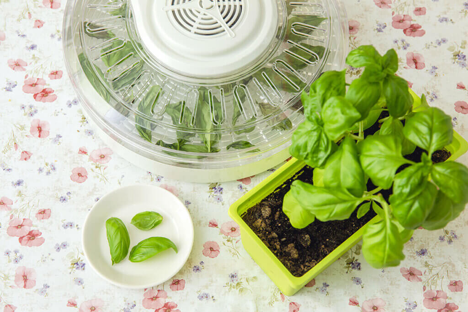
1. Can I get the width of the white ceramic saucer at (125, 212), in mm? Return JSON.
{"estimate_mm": 127}
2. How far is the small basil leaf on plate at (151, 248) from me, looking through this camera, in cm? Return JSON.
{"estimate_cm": 77.1}
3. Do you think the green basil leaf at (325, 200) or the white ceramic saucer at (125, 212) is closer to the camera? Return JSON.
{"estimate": "green basil leaf"}
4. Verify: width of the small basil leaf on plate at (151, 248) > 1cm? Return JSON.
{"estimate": true}
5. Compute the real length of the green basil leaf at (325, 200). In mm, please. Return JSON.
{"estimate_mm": 62}
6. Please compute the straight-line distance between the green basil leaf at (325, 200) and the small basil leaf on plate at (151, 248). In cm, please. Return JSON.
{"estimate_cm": 25.9}
